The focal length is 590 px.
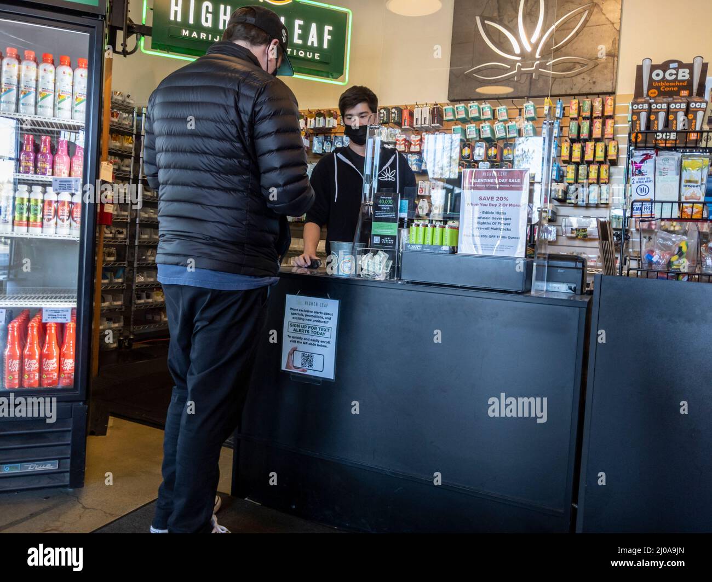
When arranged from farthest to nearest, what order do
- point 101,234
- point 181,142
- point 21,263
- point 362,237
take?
1. point 101,234
2. point 21,263
3. point 362,237
4. point 181,142

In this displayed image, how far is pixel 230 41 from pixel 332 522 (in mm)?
1880

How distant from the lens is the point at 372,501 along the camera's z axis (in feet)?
7.52

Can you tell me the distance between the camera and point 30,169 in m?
2.93

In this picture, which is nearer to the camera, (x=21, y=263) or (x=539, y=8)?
(x=539, y=8)

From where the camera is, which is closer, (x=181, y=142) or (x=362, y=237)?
(x=181, y=142)

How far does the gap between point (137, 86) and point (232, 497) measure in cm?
615

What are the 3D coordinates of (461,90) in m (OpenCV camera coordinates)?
(0.42, -0.81, 2.37)

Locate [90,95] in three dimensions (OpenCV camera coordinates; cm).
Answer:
(-123, -91, 273)

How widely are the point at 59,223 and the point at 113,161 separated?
3.68 meters

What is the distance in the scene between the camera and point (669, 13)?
222 inches

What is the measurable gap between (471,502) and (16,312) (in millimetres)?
2379

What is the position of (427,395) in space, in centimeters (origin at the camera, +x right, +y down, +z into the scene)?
(26, 38, 218)

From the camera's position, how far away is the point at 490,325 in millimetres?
2064

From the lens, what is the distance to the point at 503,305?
2.04 metres

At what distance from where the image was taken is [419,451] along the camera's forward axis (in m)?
2.19

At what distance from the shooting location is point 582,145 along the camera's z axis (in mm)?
5637

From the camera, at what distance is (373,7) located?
725 cm

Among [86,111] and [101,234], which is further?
[101,234]

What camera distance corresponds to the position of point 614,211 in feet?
17.7

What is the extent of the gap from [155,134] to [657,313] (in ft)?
5.94

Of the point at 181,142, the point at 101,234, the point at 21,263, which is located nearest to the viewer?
the point at 181,142

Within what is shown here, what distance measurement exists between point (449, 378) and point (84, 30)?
2.25 meters
